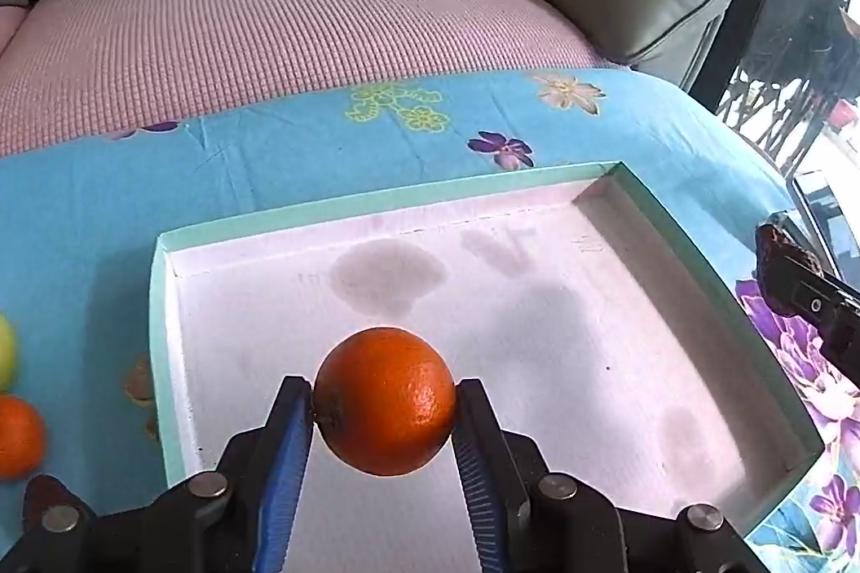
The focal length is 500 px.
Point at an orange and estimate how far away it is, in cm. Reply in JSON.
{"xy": [383, 392], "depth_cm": 10.2}
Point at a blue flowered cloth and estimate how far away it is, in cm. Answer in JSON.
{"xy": [25, 226], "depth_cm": 25.5}
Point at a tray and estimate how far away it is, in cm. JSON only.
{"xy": [555, 286], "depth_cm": 26.4}
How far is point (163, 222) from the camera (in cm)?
27.0
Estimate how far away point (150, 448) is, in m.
0.188
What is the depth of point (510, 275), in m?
0.267
